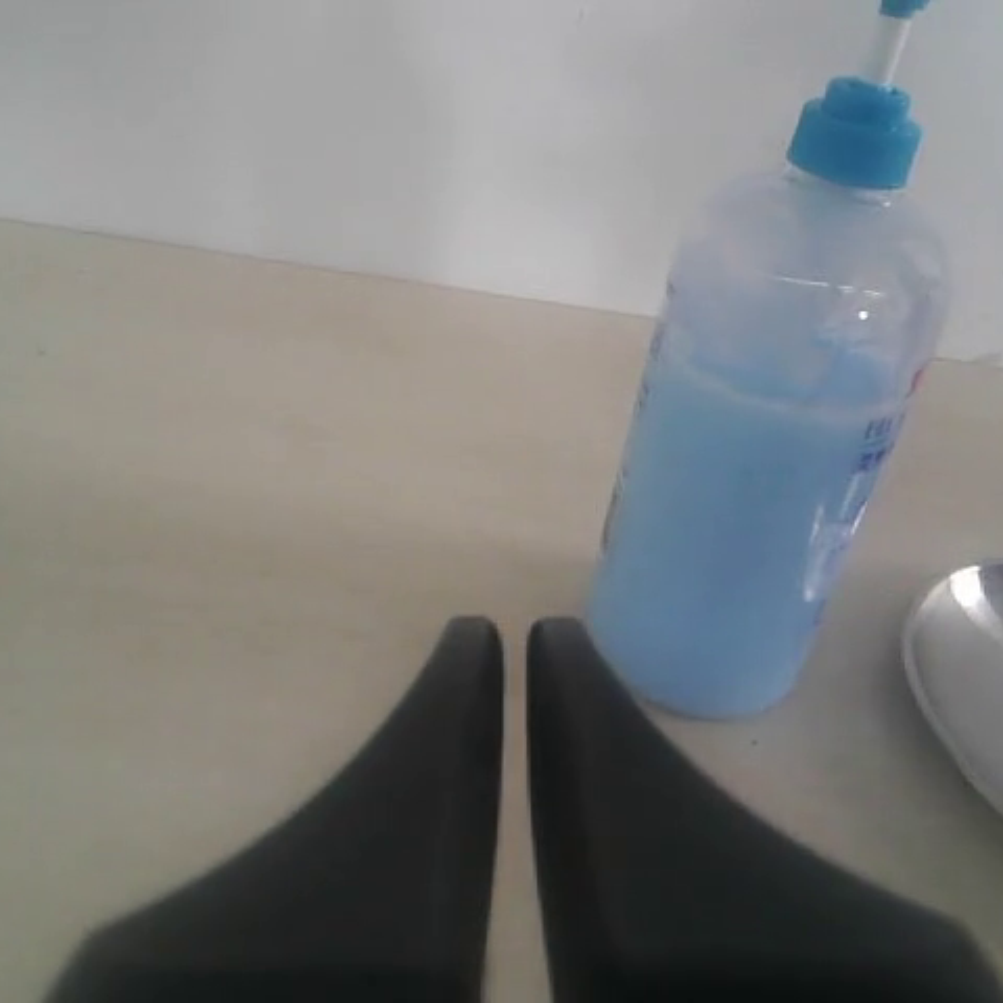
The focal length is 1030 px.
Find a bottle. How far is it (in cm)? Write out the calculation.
Position in the image: (807, 301)
Endpoints: (663, 310), (912, 393)
Size in pixels = √((912 − 663)² + (393 − 310)²) = 262 px
Real size ≈ 7.7 cm
Distance from the camera = focal length × real size / size in pixels = 1030 × 7.7 / 262 = 30.3 cm
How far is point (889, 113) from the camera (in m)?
0.276
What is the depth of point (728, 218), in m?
0.293
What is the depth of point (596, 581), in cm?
39.2
